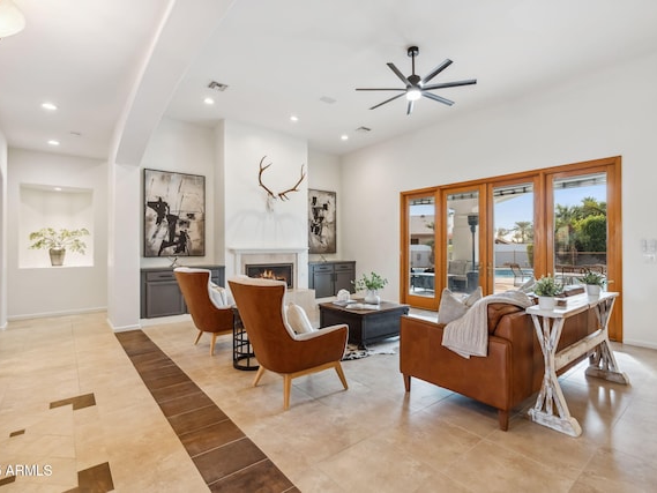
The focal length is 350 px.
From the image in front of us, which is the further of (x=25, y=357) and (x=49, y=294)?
(x=49, y=294)

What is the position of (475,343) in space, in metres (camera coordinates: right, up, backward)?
(1.03, -0.68, -2.39)

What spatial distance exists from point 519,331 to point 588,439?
801 mm

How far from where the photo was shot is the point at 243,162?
652cm

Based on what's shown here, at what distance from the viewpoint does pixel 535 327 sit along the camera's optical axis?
242 cm

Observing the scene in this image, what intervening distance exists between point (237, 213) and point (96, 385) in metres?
3.71

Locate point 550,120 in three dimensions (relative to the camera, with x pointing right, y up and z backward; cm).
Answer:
(327, 185, -501)

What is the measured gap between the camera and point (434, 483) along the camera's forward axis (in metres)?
1.85

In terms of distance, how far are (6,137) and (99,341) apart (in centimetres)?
395

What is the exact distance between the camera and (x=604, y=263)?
15.1 feet

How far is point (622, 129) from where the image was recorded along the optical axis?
14.3 feet

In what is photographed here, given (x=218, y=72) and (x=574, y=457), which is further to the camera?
(x=218, y=72)

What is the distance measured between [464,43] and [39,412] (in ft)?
17.6

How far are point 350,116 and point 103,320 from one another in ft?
18.6

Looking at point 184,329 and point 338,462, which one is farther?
point 184,329

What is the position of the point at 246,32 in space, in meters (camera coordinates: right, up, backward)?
(-0.88, 2.30, -3.76)

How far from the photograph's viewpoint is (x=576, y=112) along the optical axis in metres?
4.74

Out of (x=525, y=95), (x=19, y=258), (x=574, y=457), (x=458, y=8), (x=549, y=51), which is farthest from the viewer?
(x=19, y=258)

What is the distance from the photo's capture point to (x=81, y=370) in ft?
12.3

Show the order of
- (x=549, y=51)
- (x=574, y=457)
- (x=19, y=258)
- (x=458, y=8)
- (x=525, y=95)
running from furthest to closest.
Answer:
(x=19, y=258), (x=525, y=95), (x=549, y=51), (x=458, y=8), (x=574, y=457)

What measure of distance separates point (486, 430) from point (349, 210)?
21.5ft

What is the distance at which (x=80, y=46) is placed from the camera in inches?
139

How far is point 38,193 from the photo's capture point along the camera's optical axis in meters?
7.07
